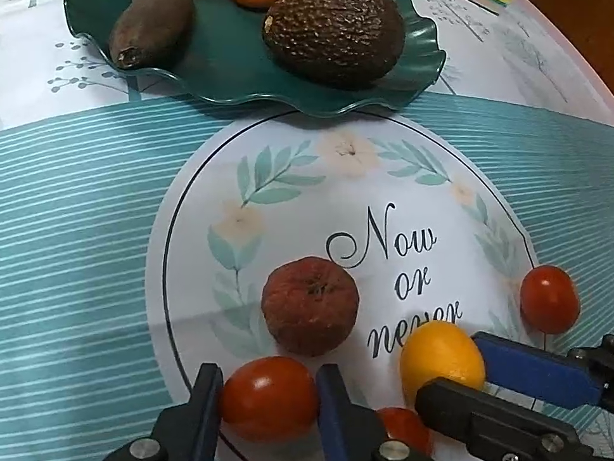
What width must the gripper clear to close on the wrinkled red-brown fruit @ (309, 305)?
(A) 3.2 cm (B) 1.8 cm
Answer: A
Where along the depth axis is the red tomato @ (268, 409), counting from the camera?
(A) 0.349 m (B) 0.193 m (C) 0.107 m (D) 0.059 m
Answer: C
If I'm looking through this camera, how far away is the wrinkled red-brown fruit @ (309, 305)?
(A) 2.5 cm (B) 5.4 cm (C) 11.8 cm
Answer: C
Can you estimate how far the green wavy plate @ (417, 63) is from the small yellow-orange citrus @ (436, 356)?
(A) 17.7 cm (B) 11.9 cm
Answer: A
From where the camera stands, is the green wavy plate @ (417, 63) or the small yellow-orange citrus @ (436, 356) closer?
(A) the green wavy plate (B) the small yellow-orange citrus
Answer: B
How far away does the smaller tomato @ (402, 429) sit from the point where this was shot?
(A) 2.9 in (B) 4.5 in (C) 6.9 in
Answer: B
